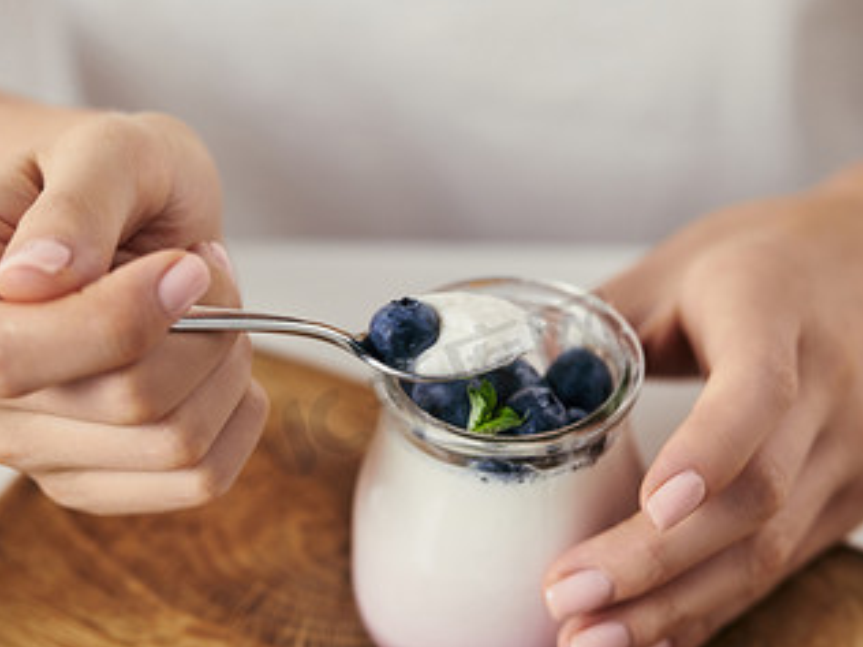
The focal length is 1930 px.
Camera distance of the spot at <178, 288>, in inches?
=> 13.4 in
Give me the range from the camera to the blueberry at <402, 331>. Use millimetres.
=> 382 mm
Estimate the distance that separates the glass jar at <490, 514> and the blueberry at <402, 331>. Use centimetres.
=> 4.3 cm
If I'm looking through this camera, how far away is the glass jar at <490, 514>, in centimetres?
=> 39.4 cm
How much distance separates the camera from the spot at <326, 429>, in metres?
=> 0.492 m
